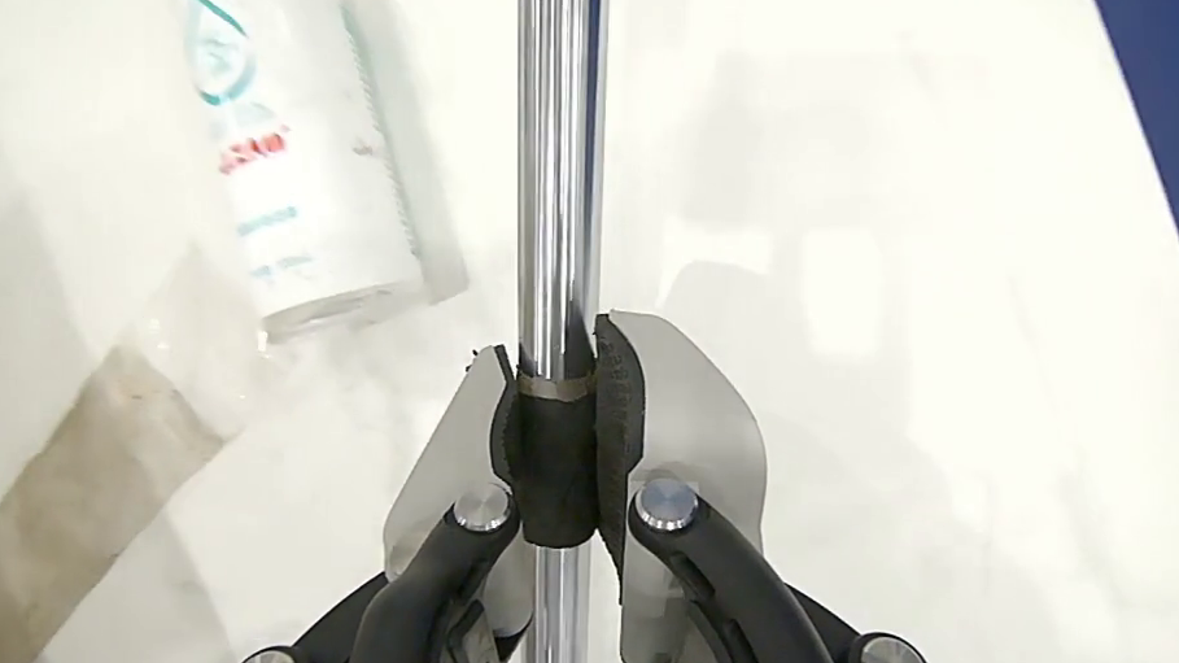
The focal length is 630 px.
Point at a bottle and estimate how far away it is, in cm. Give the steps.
Pixel: (279, 72)
Opposite edges: (189, 71), (350, 24)
Size in pixels = √((350 − 189)² + (71 − 24)²) = 168 px
True size ≈ 3.7 cm
Distance = focal length × true size / size in pixels = 630 × 3.7 / 168 = 13.9 cm
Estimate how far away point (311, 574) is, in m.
0.188
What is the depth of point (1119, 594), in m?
0.146
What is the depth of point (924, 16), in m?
0.141
